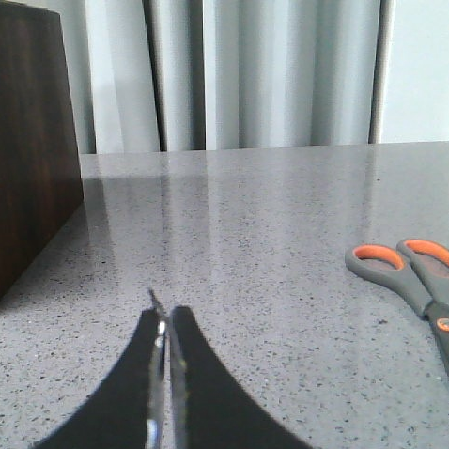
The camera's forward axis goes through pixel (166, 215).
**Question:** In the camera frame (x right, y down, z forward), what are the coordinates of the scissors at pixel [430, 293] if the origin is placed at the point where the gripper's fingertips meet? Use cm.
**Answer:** (17.0, 1.8, 18.2)

